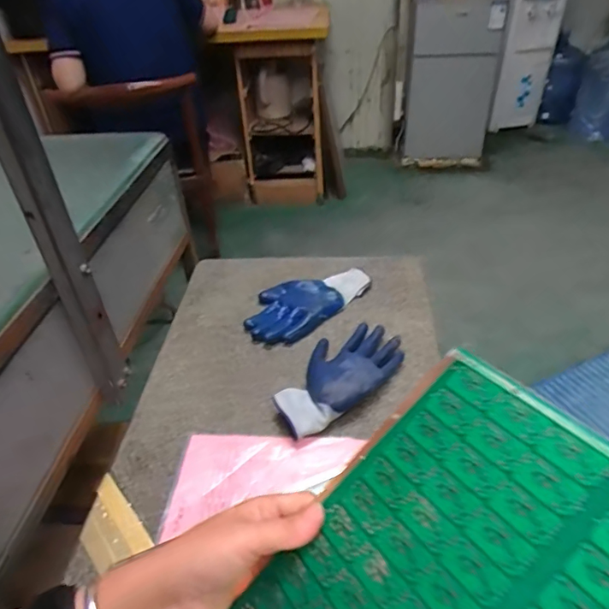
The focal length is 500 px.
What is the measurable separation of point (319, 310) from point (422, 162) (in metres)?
1.713

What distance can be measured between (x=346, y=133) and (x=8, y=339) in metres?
2.037

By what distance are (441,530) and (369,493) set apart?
5.3cm

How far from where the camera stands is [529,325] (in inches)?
57.62

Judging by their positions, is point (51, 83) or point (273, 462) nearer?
point (273, 462)

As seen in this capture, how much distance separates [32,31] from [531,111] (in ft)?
7.359

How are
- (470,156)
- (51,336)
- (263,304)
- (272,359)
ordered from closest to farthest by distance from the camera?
1. (51,336)
2. (272,359)
3. (263,304)
4. (470,156)

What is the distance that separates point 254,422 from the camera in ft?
2.067

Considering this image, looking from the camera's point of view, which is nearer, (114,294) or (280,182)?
(114,294)

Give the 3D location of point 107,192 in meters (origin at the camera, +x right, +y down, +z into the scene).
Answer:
(-0.249, -0.141, 0.630)

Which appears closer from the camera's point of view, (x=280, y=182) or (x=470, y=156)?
(x=280, y=182)

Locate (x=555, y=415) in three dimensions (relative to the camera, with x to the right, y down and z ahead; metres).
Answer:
(0.154, 0.068, 0.306)

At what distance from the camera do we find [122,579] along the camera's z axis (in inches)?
12.31

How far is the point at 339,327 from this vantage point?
29.95 inches

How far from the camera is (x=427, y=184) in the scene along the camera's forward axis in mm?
2141

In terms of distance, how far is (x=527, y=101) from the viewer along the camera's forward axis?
2472mm

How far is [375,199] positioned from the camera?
78.58 inches

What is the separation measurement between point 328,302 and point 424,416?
18.18 inches

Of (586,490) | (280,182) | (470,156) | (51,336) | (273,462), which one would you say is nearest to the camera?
(586,490)

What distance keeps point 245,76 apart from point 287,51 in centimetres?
16.3

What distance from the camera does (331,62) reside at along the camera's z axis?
81.22 inches

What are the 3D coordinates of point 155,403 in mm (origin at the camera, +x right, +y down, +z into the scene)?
(-200, 132, 667)

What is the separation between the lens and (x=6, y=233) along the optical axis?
1.729 ft
